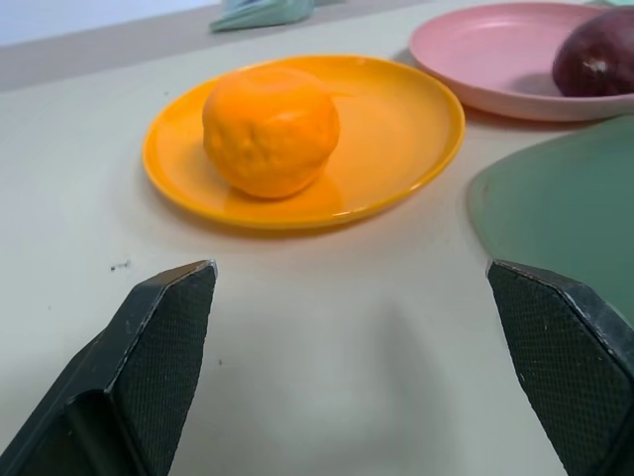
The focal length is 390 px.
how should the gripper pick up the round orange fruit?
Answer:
gently, around its sides
Need depth of the orange plate at column 396, row 119 from the camera.
Answer:
around 26.5 cm
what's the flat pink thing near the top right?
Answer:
a pink plate
What distance separates the surface at column 421, row 395 from the orange plate at column 396, row 119?
Answer:
around 18.9 cm
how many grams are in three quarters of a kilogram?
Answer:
750 grams
How much distance separates the camera from the surface at column 599, row 23?
Answer:
around 23.0 cm
Tell me how far into the scene the surface at column 357, row 185 sits, measured from the camera.
Answer:
around 21.7 cm
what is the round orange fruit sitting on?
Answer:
an orange plate
